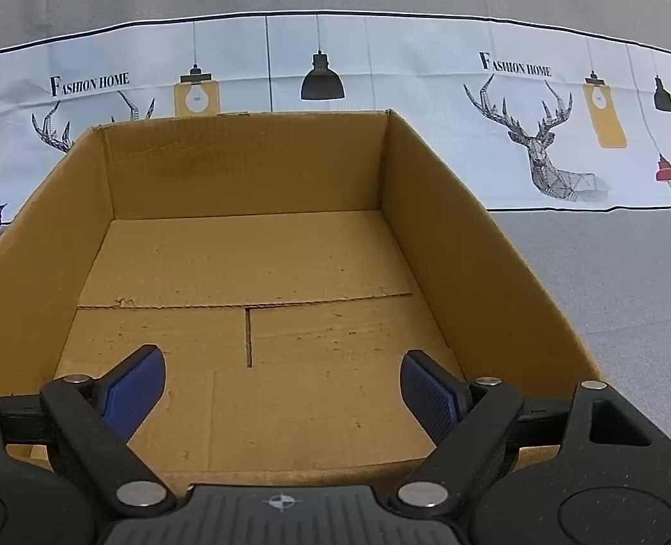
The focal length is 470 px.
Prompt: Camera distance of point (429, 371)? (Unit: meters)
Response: 0.122 meters

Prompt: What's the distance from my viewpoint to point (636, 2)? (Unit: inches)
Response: 25.6 inches

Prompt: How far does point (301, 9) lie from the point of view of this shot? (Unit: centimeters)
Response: 57.2 centimeters

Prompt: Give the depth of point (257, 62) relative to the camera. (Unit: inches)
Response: 22.9 inches

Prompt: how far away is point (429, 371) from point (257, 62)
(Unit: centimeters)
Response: 56.2 centimeters

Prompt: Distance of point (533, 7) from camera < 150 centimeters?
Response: yep

